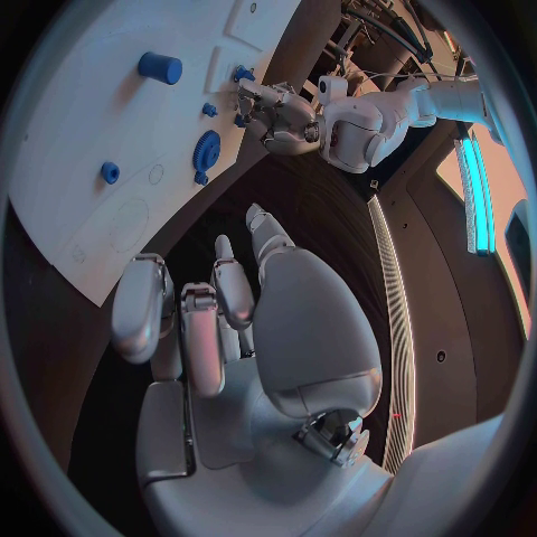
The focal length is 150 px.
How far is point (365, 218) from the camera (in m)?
1.87
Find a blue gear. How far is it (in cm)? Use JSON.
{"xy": [207, 148], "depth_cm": 19.9}
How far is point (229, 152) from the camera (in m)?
0.30
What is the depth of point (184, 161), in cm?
18.2
